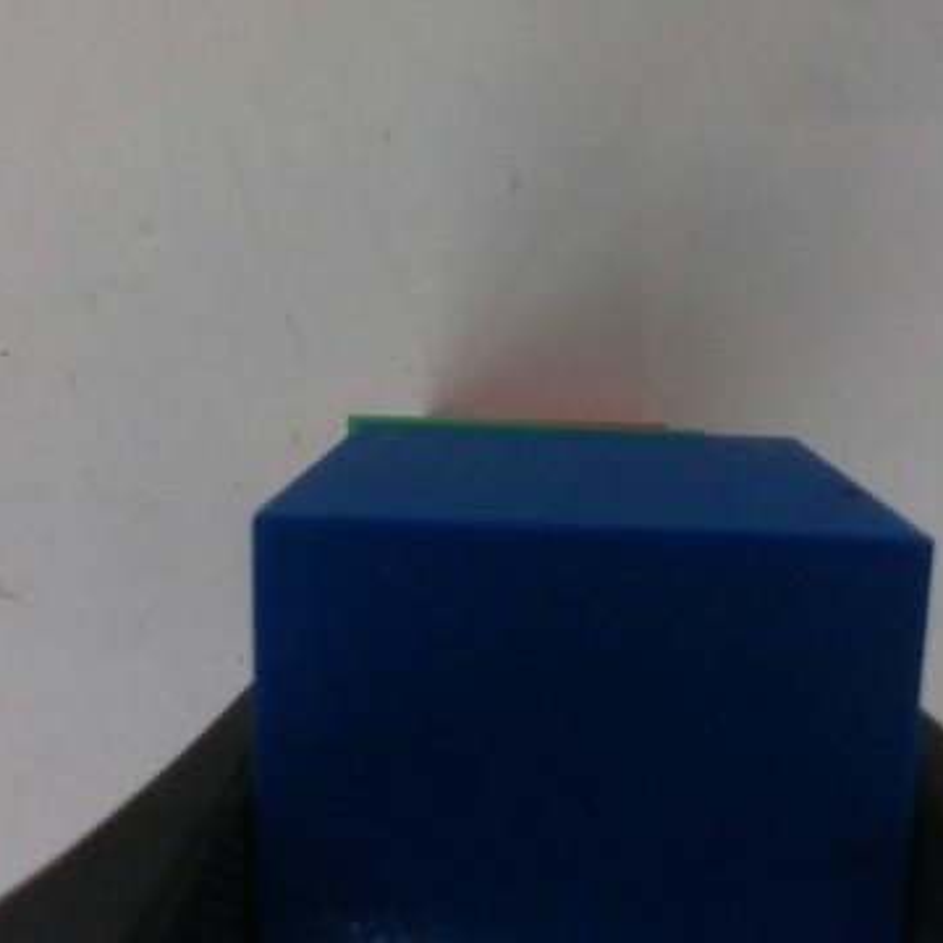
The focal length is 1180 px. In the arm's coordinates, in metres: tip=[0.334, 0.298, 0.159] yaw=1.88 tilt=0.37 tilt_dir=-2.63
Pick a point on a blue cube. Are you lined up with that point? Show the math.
Blue cube: at (590, 619)
Going straight down, the gripper lands at: (561, 785)
Offset right in the picture ≈ 0.003 m
Offset up in the picture ≈ 0.017 m
Picture right, in the arm's axes = (cos(yaw), sin(yaw)) = (cos(1.88), sin(1.88)) = (-0.304, 0.953)
Picture up, in the arm's axes = (-sin(yaw), cos(yaw)) = (-0.953, -0.304)
Move = offset right × picture right + offset up × picture up = 0.003 × (-0.304, 0.953) + 0.017 × (-0.953, -0.304) = (-0.017, -0.002) m
Goal = tip + move = (0.334, 0.298) + (-0.017, -0.002) = (0.317, 0.296) m
Length of the move = √((-0.017)² + (-0.002)²) = 0.017 m
Lined up (within 0.02 m)? 0.017 < 0.02, so yes
